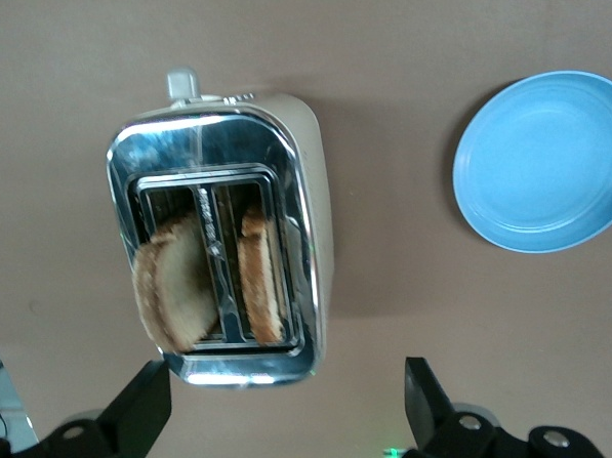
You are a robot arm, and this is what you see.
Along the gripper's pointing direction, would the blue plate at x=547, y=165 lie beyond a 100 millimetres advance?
Yes
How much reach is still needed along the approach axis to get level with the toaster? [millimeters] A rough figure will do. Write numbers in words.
One hundred twenty-nine millimetres
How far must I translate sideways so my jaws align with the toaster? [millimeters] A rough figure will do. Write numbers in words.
Left: seventy-five millimetres
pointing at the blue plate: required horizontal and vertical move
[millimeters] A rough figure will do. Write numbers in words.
Right: two hundred sixty-eight millimetres / up: ninety-four millimetres
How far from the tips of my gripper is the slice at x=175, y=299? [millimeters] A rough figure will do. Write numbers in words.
One hundred sixty-three millimetres
